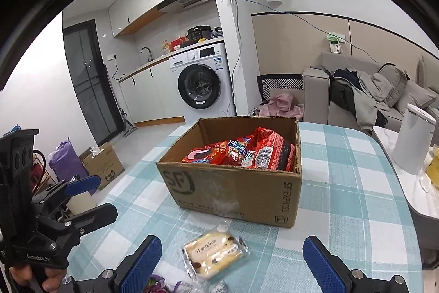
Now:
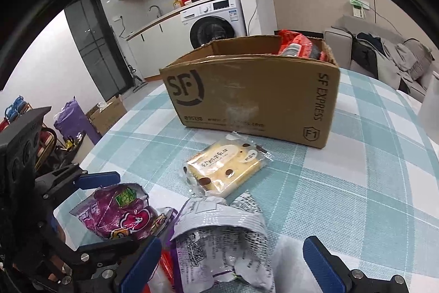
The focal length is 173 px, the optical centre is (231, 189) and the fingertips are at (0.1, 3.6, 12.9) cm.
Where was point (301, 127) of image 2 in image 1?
[273, 215]
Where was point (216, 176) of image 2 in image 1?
[206, 262]
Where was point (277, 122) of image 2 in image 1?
[254, 212]
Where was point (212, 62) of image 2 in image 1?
[201, 168]
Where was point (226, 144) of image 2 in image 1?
[216, 236]
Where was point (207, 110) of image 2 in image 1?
[198, 200]
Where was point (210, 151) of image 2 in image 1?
[202, 240]
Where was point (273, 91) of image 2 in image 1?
[249, 194]
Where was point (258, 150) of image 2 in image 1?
[239, 243]
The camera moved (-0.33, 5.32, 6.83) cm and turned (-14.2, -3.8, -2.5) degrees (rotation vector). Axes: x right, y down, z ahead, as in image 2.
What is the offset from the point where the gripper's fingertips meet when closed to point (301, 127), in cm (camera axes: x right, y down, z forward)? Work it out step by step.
Match in image 1: (273, 215)
Lens distortion: too large to triangulate
Estimated depth: about 18.1 cm
Right of the camera: about 8.1 cm
Down from the camera: about -7.3 cm
Offset = (right, down, depth) - fingertips = (8.1, -7.3, 18.1) - (0.1, 3.6, 12.9) = (8.0, -10.9, 5.2) cm
Between the fingers? no
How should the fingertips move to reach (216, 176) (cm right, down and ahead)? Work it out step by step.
Match in image 1: (206, 262)
Lens distortion: too large to triangulate
Estimated depth: about 17.9 cm
Right of the camera = (x - centre x) * depth / focal length = (216 - 231) * 17.9 / 173 = -1.6 cm
Down from the camera = (y - centre y) * depth / focal length = (176 - 189) * 17.9 / 173 = -1.3 cm
Offset = (right, down, depth) - fingertips = (-1.6, -1.3, 17.9) - (0.1, 3.6, 12.9) = (-1.7, -4.9, 5.0) cm
Between the fingers? no
